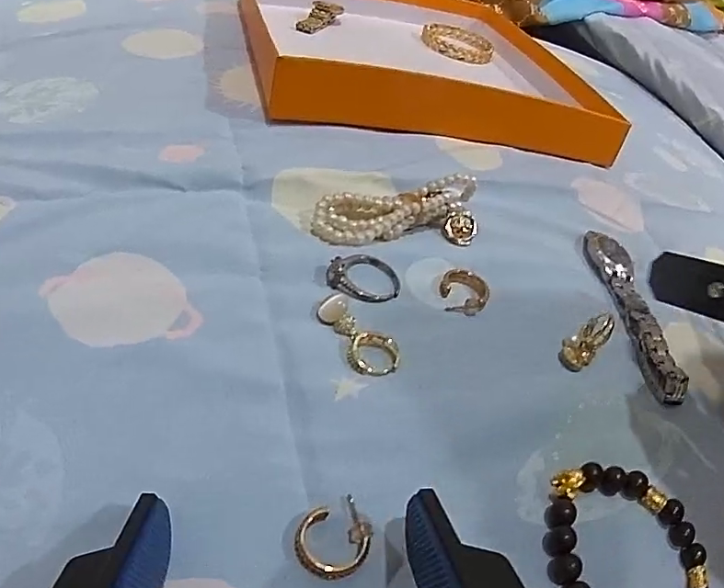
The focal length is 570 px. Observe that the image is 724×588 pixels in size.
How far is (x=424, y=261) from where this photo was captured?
0.668ft

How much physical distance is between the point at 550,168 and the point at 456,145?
0.055 meters

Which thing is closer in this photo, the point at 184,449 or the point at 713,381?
the point at 184,449

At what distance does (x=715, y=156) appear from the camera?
420mm

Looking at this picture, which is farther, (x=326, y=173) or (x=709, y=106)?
(x=709, y=106)

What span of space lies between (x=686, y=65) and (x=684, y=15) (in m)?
0.314

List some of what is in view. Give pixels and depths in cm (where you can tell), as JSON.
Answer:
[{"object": "dark bead bracelet", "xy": [626, 540]}, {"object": "silver ring", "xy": [363, 278]}, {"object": "pearl bracelet", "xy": [391, 214]}, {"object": "drop earring", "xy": [363, 343], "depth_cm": 16.9}, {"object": "gold hoop earring", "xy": [331, 542]}]

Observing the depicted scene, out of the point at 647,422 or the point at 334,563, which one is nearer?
the point at 334,563

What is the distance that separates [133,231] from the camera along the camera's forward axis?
0.595ft

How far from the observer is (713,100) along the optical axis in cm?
44.2

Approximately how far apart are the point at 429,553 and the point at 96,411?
9.0 cm

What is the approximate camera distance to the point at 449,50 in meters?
0.381

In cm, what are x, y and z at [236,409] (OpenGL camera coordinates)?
(-3.2, -3.0, -14.3)

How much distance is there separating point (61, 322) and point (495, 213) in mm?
174

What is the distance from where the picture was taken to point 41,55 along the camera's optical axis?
0.886 ft

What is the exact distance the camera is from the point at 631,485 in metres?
0.150

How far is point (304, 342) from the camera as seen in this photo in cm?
16.4

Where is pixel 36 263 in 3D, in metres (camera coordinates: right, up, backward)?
(-0.104, 0.012, -0.161)
